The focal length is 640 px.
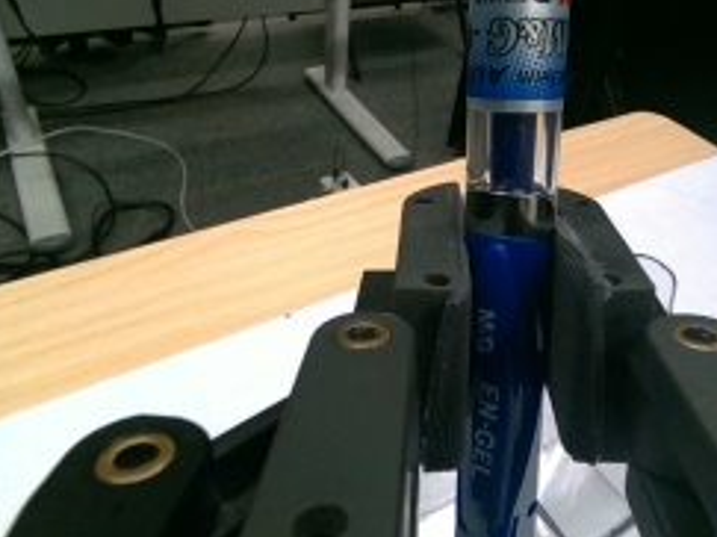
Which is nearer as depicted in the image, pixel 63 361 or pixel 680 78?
pixel 63 361

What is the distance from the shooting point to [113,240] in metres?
1.32

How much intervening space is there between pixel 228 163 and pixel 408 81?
641mm

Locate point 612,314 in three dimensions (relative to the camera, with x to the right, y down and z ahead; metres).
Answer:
(0.032, 0.006, 0.077)

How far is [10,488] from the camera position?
0.24 meters

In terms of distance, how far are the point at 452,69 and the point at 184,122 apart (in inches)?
32.33

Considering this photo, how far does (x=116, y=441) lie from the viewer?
0.07 m

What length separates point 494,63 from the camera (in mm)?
90

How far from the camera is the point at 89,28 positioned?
1.37 meters

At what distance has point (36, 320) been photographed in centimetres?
33.0

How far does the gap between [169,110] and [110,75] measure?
24.3 centimetres

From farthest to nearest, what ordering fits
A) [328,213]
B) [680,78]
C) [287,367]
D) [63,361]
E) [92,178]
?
[92,178] > [680,78] > [328,213] > [63,361] > [287,367]

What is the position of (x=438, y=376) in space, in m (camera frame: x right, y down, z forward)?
(0.010, 0.014, 0.082)

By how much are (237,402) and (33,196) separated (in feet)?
4.17

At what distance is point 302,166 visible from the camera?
1.53 meters

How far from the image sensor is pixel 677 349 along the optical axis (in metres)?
0.07

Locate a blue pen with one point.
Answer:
(508, 149)

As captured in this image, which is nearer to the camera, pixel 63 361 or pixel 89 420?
pixel 89 420
